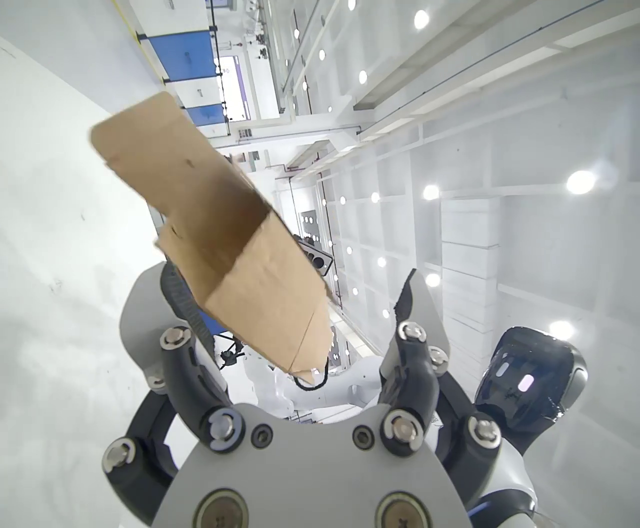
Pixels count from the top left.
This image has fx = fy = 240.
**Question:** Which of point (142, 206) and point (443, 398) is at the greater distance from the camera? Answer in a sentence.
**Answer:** Point (142, 206) is further away.

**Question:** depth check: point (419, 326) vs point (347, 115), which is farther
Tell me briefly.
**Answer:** point (347, 115)

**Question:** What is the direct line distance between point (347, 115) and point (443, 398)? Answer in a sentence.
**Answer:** It's about 284.9 inches.

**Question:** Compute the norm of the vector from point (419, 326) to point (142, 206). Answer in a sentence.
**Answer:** The distance is about 27.8 inches.

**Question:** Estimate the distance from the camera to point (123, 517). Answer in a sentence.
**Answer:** It's 10.6 inches away.

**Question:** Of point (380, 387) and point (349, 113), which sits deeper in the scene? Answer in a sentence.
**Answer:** Point (349, 113) is the farther one.

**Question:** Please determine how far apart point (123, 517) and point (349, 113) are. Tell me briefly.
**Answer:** Roughly 286.8 inches.

